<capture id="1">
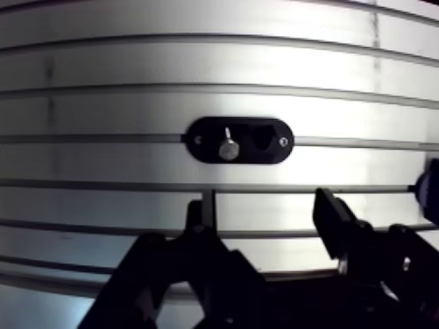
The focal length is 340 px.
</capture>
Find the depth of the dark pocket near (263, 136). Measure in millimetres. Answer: 318
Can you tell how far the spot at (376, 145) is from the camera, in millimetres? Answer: 342
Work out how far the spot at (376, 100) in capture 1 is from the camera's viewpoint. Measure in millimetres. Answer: 333
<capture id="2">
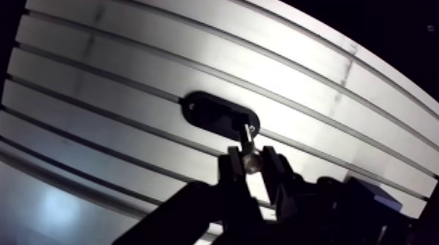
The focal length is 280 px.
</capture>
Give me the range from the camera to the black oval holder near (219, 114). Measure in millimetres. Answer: 349
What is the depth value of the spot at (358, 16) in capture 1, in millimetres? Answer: 311
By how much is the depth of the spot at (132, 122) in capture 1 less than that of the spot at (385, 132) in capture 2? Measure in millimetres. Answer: 73
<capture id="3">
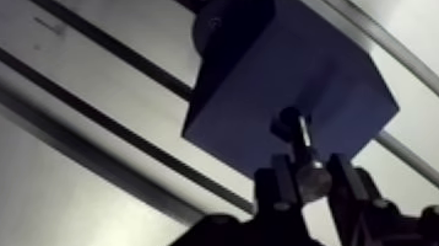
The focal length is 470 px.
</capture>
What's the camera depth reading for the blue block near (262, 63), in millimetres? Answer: 202
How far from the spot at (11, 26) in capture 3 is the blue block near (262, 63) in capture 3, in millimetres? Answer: 172
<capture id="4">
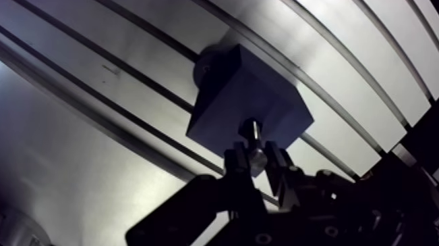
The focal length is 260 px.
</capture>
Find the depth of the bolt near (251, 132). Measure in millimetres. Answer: 192
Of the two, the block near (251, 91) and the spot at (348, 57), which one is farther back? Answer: spot at (348, 57)
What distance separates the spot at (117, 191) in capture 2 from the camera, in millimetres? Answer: 372
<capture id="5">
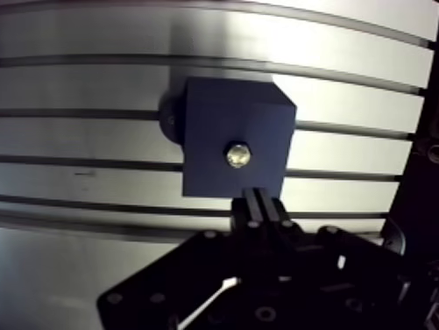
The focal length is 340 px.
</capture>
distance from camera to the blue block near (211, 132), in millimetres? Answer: 224
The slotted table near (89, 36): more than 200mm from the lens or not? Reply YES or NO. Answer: YES
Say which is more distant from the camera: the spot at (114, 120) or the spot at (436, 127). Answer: spot at (436, 127)
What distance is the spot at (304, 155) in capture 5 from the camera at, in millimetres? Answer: 317
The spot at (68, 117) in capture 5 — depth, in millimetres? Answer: 283
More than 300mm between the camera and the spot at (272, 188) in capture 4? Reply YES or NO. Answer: NO
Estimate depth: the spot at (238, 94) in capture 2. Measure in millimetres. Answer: 359
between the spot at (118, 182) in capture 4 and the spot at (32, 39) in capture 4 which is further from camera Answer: spot at (118, 182) in capture 4
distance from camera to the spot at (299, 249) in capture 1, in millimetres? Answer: 354
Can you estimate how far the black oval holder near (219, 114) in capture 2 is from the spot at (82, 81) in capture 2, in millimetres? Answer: 185
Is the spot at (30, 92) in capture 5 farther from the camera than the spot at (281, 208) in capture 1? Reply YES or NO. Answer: NO
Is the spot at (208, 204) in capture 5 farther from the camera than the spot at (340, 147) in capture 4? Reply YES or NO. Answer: YES
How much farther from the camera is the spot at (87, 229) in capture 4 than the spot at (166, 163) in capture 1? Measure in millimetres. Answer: 57
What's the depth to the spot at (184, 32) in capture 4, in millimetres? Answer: 234
